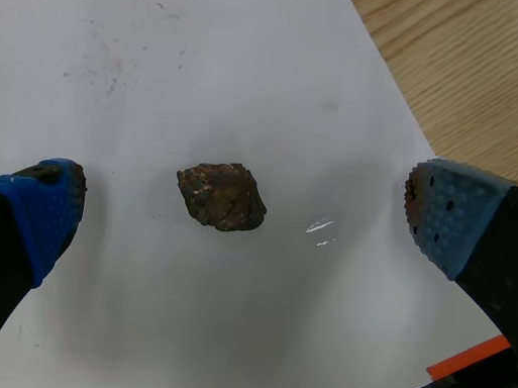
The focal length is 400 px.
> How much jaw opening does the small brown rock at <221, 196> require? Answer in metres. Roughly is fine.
The small brown rock at <221, 196>: about 0.02 m.
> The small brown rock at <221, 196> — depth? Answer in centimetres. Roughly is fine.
I'd estimate 11 cm.
